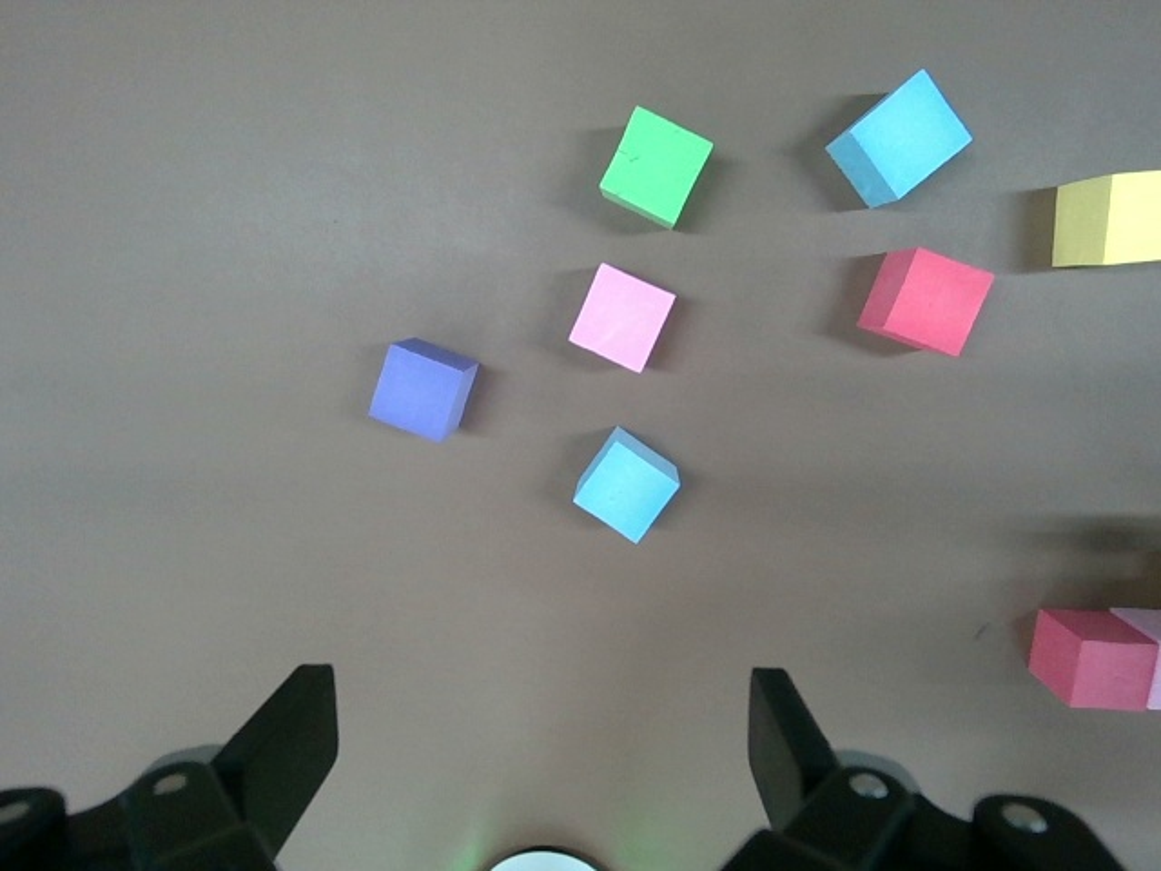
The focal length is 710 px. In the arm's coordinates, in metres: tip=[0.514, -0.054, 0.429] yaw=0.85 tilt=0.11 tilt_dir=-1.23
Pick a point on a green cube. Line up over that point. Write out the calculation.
Green cube: at (659, 158)
Going straight down, the gripper lands at: (601, 423)
Error right in the picture: about 0.045 m
Error up in the picture: about 0.197 m
Picture right, in the arm's axes = (cos(yaw), sin(yaw)) = (cos(0.85), sin(0.85)) = (0.660, 0.751)
Picture up, in the arm's axes = (-sin(yaw), cos(yaw)) = (-0.751, 0.660)
Move = error right * picture right + error up * picture up = 0.045 * (0.660, 0.751) + 0.197 * (-0.751, 0.660) = (-0.118, 0.164) m
New position = tip + move = (0.514, -0.054) + (-0.118, 0.164) = (0.396, 0.110) m
Length of the move = sqrt((-0.118)^2 + 0.164^2) = 0.202 m
Lined up before moving (within 0.02 m)? 0.202 >= 0.02, so no
